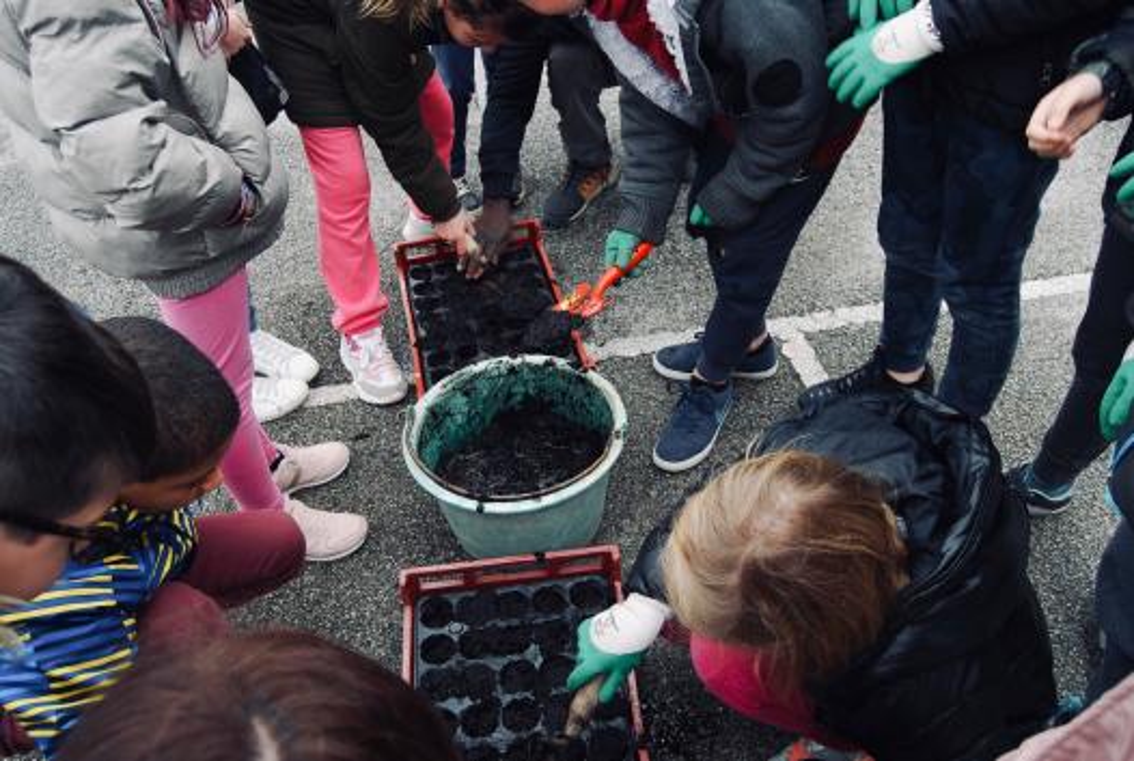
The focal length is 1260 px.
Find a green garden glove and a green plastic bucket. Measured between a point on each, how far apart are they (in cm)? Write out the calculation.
Green garden glove: pixel (617, 643), depth: about 173.0 cm
Green plastic bucket: pixel (475, 414), depth: about 217.3 cm
Difference across the image: about 37.7 cm
Depth difference = 217.3 - 173.0 = 44.3 cm
Distance = sqrt(difference across the image^2 + depth difference^2) = sqrt(37.7^2 + 44.3^2) = 58.2 cm
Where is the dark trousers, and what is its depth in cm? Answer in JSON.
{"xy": [956, 240], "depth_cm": 195.4}
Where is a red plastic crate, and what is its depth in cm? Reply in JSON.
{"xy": [449, 253], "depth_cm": 263.9}
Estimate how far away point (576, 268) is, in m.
2.77
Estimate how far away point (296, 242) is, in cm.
292.6
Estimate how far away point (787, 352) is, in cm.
249.8
